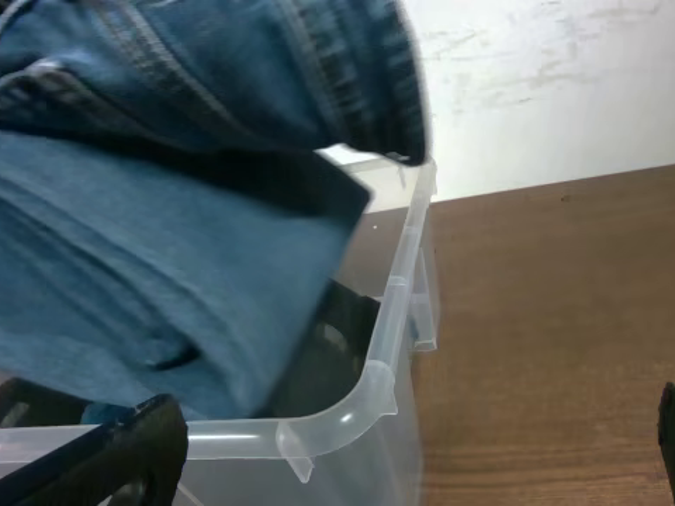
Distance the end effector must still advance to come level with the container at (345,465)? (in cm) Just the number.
5.8

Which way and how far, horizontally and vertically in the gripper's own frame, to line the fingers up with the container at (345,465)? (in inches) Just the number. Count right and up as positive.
(-0.9, -3.3)

